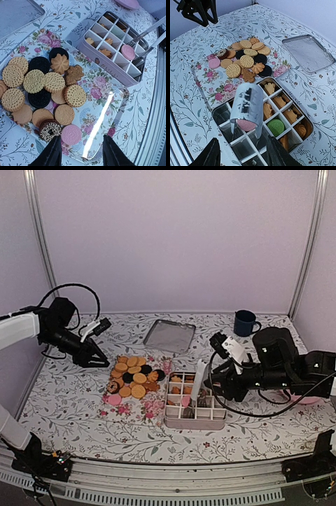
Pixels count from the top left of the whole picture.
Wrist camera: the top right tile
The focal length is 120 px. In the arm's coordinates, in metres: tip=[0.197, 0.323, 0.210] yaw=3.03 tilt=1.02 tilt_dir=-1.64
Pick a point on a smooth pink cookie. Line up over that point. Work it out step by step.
Smooth pink cookie: pixel (246, 124)
Where the gripper would land: (248, 147)
Error right in the picture ≈ -0.002 m
Error up in the picture ≈ 0.048 m
Picture right, in the arm's axes = (cos(yaw), sin(yaw)) = (cos(3.03), sin(3.03)) = (-0.994, 0.111)
Picture up, in the arm's axes = (-sin(yaw), cos(yaw)) = (-0.111, -0.994)
Move = error right · picture right + error up · picture up = -0.002 · (-0.994, 0.111) + 0.048 · (-0.111, -0.994) = (-0.003, -0.048) m
Target = tip + move = (0.197, 0.323) + (-0.003, -0.048) = (0.194, 0.275) m
Distance to move = √((-0.003)² + (-0.048)²) = 0.048 m
Lined up to begin with (within 0.02 m)? 0.048 ≥ 0.02, so no
